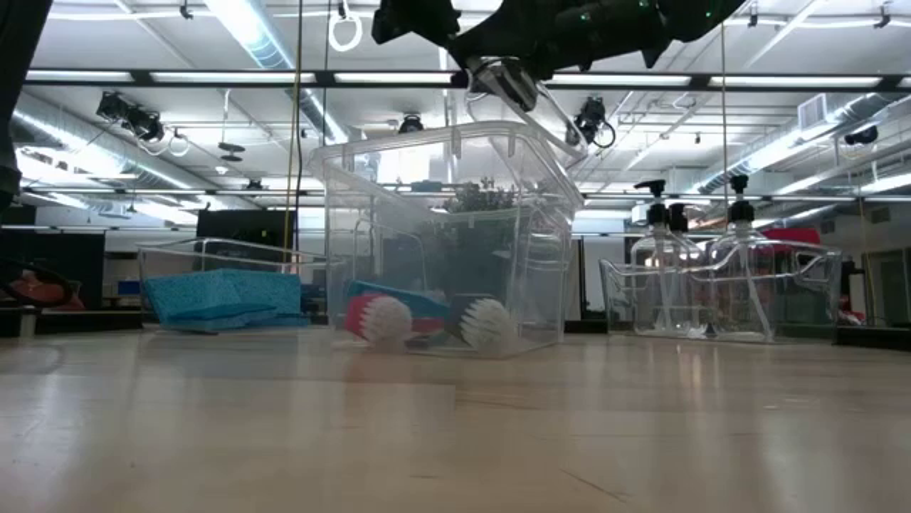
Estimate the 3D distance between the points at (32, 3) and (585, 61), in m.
0.512
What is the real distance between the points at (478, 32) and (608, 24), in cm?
12.8
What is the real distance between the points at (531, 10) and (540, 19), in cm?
3.3
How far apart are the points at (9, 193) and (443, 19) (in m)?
0.425
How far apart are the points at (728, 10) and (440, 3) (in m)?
0.288
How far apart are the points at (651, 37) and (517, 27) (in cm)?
14.6
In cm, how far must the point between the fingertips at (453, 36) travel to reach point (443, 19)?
2.3
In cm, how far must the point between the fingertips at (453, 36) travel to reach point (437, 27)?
2.3
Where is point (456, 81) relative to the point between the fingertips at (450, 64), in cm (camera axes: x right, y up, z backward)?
0.6, -0.8, -2.5
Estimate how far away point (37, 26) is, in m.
0.419
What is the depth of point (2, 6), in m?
0.388
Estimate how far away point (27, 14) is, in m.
0.405
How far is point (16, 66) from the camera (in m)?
0.407
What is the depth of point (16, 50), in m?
0.403
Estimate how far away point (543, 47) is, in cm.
47.8
